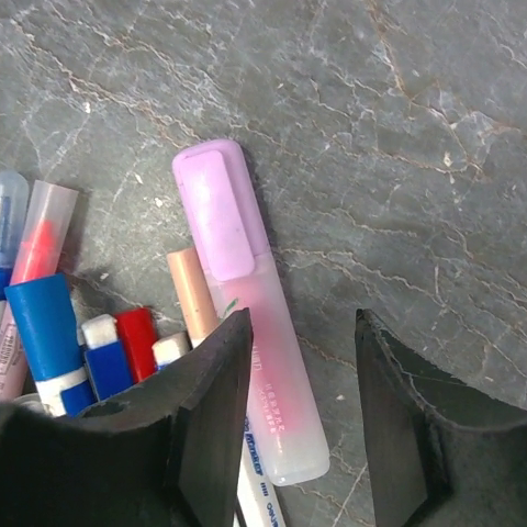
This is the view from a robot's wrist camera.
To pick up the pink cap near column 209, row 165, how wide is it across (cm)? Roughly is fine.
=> 2 centimetres
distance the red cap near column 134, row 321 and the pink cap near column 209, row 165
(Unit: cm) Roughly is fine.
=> 6 centimetres
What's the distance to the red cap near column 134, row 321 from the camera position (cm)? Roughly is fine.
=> 16 centimetres
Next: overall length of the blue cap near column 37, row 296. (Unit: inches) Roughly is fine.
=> 1 inch
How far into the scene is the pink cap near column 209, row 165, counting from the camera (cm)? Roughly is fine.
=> 15 centimetres
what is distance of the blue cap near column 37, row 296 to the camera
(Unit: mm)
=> 142 millimetres
